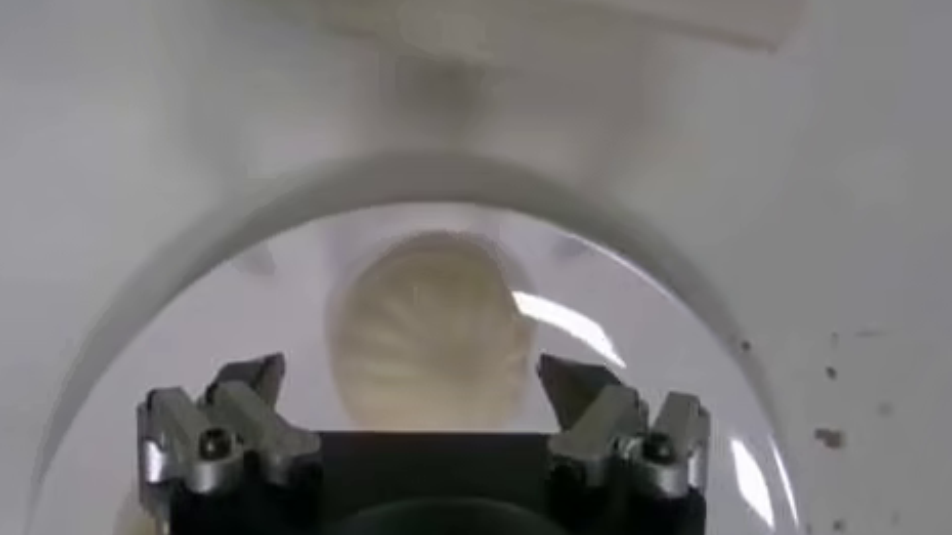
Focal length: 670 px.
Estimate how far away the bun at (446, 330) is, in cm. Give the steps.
Physical span ≈ 8.8 cm
Opposite edges: (326, 330), (533, 330)
Apparent span = 533 - 326 = 207 px
Depth = focal length × physical span / apparent span = 670 × 8.8 / 207 = 28.5 cm
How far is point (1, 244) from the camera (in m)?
0.278
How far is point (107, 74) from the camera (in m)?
0.288
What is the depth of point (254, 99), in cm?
29.3
